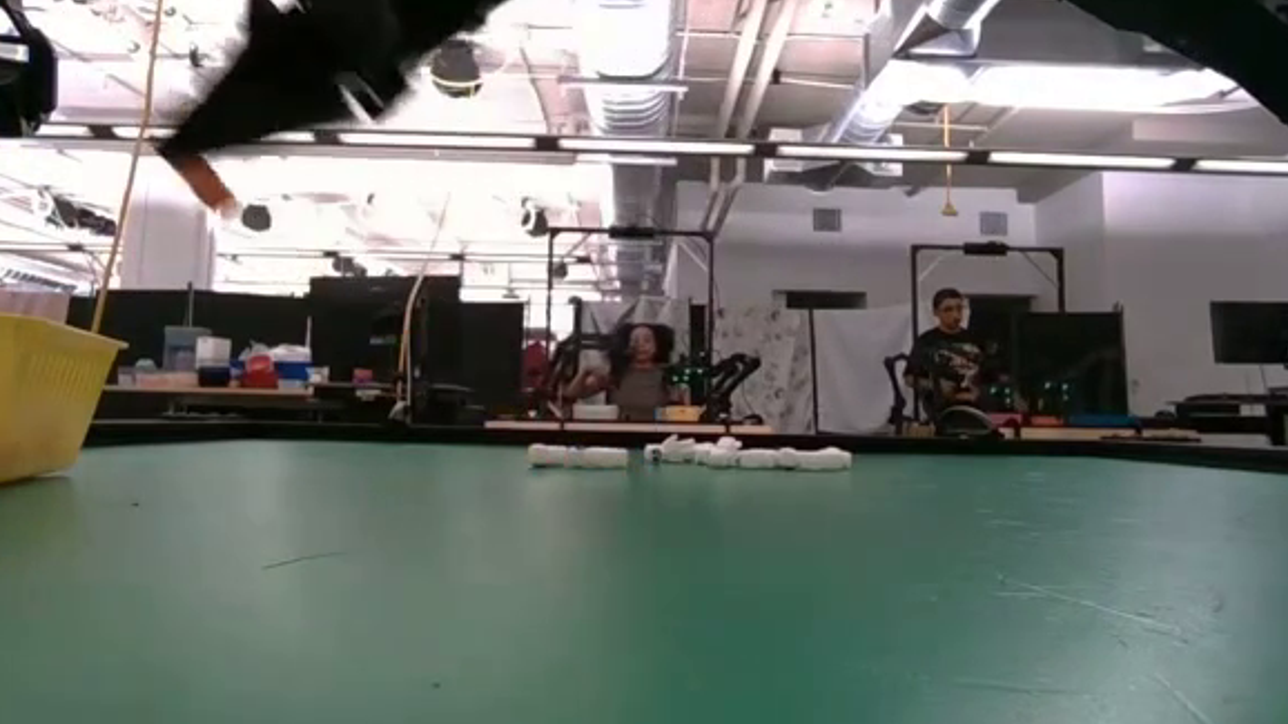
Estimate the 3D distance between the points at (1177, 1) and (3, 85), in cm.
76.9
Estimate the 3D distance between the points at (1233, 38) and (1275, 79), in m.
0.030
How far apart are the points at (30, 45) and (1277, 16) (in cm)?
81.4
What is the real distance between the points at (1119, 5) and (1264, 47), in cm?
6.9
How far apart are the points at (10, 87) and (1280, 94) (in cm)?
82.7
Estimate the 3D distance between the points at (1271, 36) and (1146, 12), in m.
0.056
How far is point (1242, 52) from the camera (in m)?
0.368
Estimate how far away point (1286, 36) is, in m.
0.348
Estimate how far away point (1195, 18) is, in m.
0.368
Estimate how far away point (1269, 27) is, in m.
0.351
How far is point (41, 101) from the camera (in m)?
0.588
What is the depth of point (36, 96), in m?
0.578
